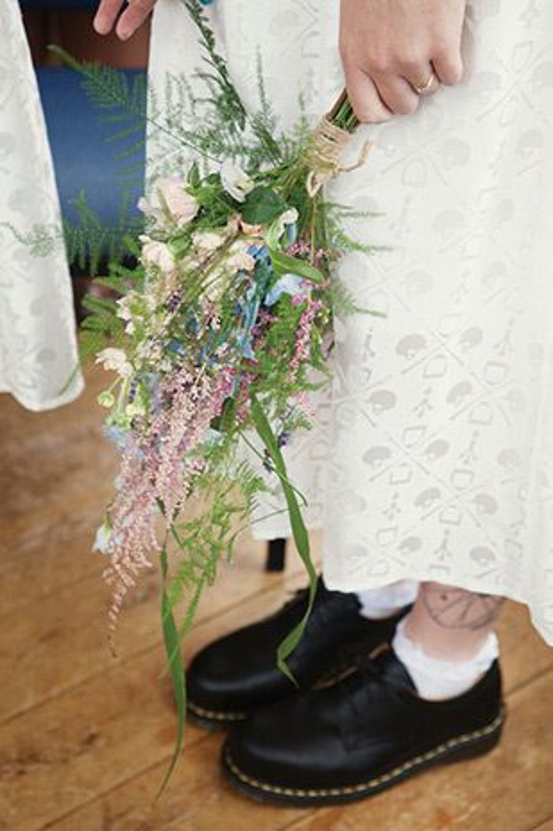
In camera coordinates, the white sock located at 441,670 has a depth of 124.8 cm.
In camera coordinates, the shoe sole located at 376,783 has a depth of 122.8 cm.
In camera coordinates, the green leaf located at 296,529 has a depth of 103.1 cm.
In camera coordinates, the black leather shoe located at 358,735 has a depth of 123.8 cm.
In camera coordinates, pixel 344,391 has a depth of 108.7 cm.
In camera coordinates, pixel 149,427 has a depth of 101.4 cm.
